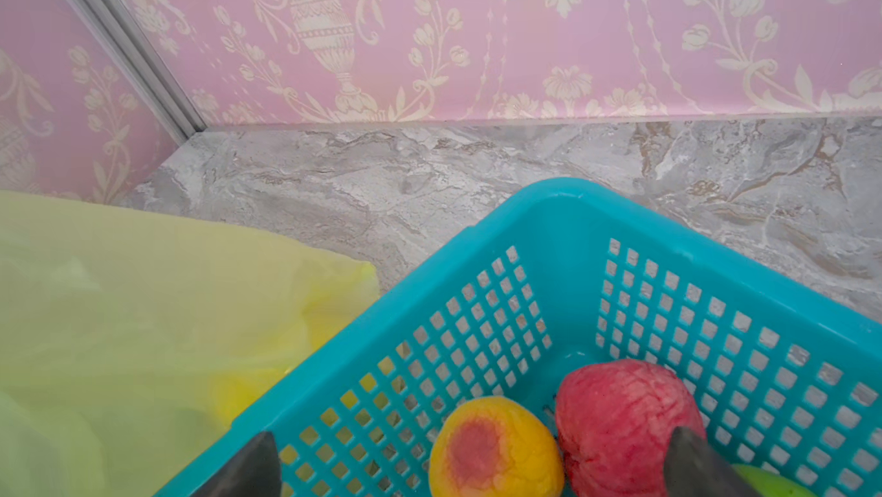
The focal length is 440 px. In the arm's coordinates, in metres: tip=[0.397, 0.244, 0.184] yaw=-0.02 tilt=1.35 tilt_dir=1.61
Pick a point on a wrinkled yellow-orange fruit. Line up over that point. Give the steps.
Wrinkled yellow-orange fruit: pixel (496, 468)
Where the gripper would land: below the image
Offset right in the image ≈ -0.012 m
Offset up in the image ≈ 0.039 m
Image right, in the arm's axes = (cos(yaw), sin(yaw)) = (cos(-0.02), sin(-0.02)) = (1.000, -0.020)
Image up, in the arm's axes = (-sin(yaw), cos(yaw)) = (0.020, 1.000)
Move = offset right × image right + offset up × image up = -0.012 × (1.000, -0.020) + 0.039 × (0.020, 1.000) = (-0.011, 0.039) m
Target = tip + move = (0.397, 0.244) + (-0.011, 0.039) = (0.386, 0.283) m
Length of the move = √((-0.011)² + 0.039²) = 0.041 m
Already lined up (within 0.02 m)? 0.041 ≥ 0.02, so no
